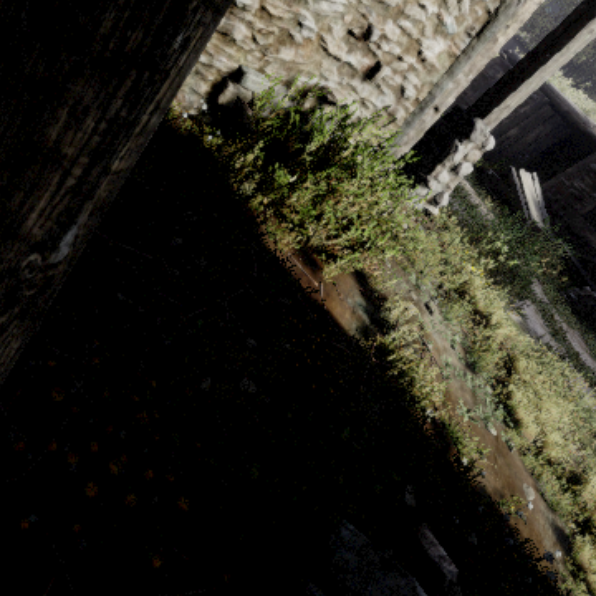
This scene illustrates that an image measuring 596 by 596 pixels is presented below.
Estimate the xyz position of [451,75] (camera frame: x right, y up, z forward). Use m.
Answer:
(1.55, 2.34, 5.60)

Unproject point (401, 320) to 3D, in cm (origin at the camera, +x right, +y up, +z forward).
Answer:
(79, -15, 449)

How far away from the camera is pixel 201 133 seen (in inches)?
160

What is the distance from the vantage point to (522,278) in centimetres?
816

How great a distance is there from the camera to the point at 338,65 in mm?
4634

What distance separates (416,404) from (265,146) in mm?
2409

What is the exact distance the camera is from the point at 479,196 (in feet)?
38.4

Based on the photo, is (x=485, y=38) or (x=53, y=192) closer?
(x=53, y=192)

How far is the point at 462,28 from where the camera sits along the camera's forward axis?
519 centimetres

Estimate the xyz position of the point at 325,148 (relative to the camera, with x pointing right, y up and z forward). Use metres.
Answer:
(0.21, 1.28, 4.45)

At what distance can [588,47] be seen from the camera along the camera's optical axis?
22.5 meters

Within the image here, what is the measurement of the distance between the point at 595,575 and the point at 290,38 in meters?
4.54

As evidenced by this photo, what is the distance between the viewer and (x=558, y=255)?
12579mm

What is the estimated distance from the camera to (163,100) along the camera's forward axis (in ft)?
3.51

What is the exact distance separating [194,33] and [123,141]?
268 mm

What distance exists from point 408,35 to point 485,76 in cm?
1489

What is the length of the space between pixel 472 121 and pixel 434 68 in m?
1.44

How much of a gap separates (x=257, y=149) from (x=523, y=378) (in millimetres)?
3632

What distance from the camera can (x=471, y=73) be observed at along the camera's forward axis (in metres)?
5.64
